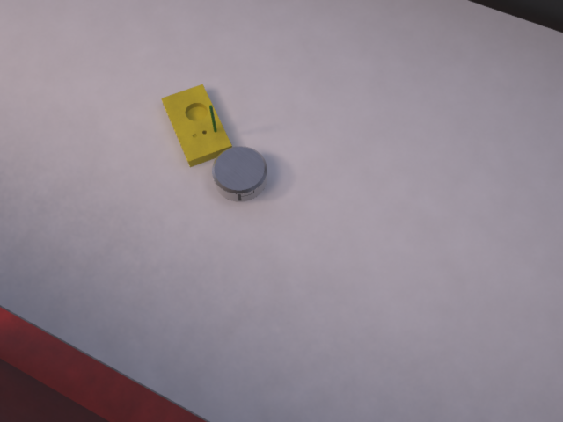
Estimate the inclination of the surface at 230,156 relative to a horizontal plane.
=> 0°.
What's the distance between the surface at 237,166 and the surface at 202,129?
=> 4.0 inches.
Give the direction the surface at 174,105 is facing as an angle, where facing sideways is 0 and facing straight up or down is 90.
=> 90°.
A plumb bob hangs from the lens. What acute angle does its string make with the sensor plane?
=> 64°.
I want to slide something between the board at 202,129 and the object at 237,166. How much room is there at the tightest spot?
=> 0.4 inches.
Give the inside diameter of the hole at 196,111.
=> 1.5 inches.
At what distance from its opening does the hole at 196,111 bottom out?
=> 0.5 inches.
